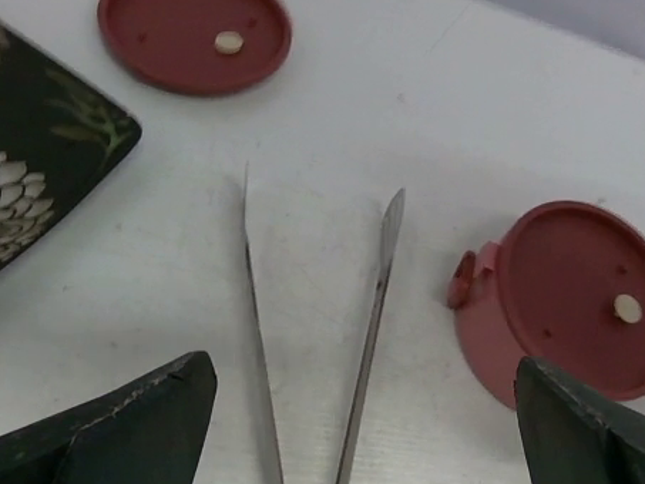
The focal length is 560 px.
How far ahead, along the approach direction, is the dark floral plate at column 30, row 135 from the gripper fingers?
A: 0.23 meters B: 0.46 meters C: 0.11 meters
A
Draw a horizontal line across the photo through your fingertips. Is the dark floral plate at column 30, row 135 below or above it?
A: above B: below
A
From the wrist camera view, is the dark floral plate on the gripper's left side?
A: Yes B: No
A
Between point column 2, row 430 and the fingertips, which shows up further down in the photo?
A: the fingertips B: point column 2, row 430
B
